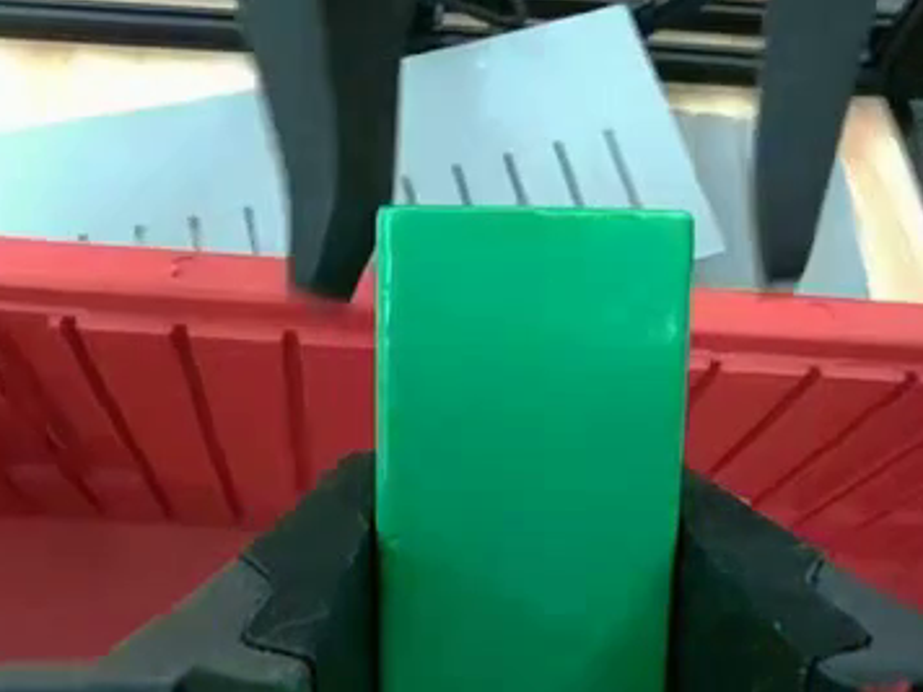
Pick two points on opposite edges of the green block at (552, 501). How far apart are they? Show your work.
Physical size ≈ 3.0 cm
Edge pixels: (377, 500), (677, 503)
Apparent size = √((677 - 377)² + (503 - 500)²) = 300 px
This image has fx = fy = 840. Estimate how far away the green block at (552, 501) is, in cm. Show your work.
Depth = focal length × physical size / apparent size = 840 × 3.0 / 300 = 8.4 cm
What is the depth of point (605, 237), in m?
0.079
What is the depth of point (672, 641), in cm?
8.5
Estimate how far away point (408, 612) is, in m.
0.083
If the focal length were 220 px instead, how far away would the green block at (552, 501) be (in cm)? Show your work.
Depth = focal length × physical size / apparent size = 220 × 3.0 / 300 = 2.2 cm
